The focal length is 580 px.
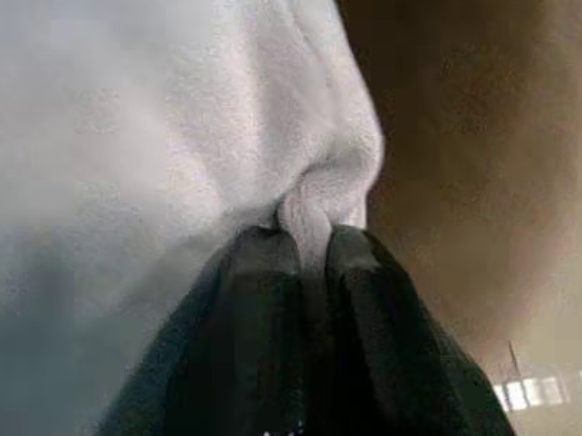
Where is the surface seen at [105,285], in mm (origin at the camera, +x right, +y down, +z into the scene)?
(-26, 9, 79)

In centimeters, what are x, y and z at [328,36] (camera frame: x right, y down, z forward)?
(0.7, -3.3, 10.4)

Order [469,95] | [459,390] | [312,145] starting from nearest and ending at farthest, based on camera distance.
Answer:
[459,390]
[312,145]
[469,95]

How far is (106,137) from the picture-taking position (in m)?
0.083

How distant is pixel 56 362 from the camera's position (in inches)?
2.89

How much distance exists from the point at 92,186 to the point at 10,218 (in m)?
0.012

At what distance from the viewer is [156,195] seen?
0.086 metres

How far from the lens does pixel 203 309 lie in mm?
80

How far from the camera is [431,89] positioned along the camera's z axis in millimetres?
393

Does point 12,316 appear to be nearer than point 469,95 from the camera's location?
Yes

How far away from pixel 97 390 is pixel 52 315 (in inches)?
0.46

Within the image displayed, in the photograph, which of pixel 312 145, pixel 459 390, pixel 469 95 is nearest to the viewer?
pixel 459 390

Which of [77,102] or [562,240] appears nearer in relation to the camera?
[77,102]

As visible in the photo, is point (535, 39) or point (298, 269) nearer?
point (298, 269)

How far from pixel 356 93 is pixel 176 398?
0.064 meters

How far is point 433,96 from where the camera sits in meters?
0.391

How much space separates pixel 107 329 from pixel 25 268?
1.4 cm

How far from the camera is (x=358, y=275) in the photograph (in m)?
0.078

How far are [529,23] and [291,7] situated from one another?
345 mm

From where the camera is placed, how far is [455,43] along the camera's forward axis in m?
0.394

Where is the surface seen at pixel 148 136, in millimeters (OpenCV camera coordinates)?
(-22, -13, 87)

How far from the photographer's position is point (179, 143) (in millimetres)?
90

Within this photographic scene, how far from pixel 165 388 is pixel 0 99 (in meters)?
0.044
